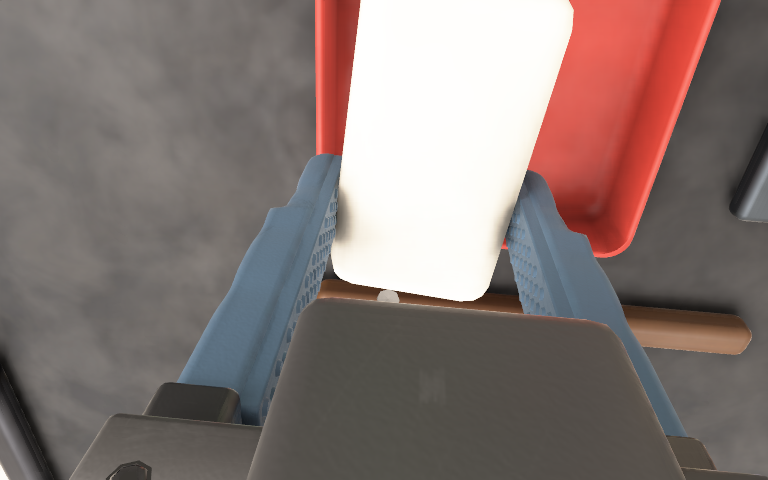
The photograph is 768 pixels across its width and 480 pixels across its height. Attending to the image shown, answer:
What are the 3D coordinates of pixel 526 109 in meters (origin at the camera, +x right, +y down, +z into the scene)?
(0.034, -0.031, 0.125)

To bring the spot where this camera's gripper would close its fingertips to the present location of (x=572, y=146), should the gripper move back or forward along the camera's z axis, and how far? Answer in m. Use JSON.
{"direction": "forward", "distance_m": 0.059}

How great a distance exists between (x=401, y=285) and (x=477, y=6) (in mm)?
78

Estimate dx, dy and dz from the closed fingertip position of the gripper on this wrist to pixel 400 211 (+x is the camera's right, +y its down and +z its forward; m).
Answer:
(-0.008, 0.010, -0.025)

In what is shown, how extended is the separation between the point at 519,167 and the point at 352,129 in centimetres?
4.4

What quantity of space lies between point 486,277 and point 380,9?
0.079m

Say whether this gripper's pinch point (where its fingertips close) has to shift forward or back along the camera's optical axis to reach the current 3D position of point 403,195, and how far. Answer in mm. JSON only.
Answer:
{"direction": "back", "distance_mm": 28}

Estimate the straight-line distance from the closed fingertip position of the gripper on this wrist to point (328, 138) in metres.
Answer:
0.060

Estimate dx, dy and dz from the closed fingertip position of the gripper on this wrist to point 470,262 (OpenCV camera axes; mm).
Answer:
(12, 24, -18)

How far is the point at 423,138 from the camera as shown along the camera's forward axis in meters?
0.131

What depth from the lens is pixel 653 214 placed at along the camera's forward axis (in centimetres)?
24.4

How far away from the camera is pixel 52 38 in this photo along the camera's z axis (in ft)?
0.722

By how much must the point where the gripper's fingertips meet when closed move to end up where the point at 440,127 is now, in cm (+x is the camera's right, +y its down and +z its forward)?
(0.1, -1.0, -3.8)

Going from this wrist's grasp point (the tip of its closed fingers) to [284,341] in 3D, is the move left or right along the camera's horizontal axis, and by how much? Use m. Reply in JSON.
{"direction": "left", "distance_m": 0.031}

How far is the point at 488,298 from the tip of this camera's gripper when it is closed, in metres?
0.116

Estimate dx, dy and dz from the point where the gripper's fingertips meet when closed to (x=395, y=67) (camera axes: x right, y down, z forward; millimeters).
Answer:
(-10, -23, -45)

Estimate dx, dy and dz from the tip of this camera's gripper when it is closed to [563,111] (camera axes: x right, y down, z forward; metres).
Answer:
(0.062, -0.037, 0.051)

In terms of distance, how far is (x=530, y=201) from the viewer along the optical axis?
0.143 m

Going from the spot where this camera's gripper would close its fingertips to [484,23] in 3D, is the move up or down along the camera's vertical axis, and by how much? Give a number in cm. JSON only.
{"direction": "up", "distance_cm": 3.1}

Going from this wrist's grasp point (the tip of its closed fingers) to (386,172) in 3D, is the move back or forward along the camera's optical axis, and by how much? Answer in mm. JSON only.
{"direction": "back", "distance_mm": 31}
